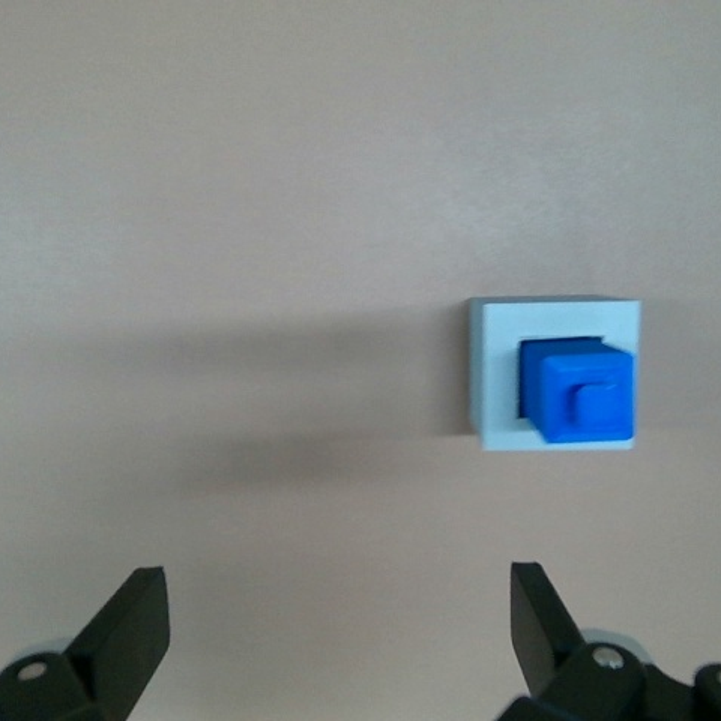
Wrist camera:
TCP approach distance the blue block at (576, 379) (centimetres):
14.0
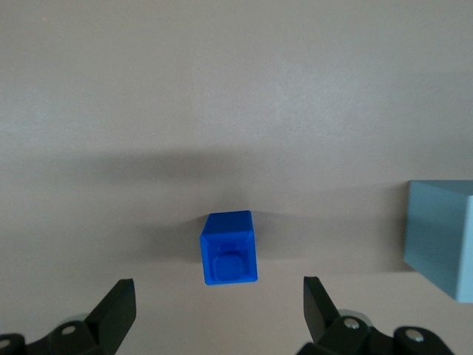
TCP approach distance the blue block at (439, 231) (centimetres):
9.5
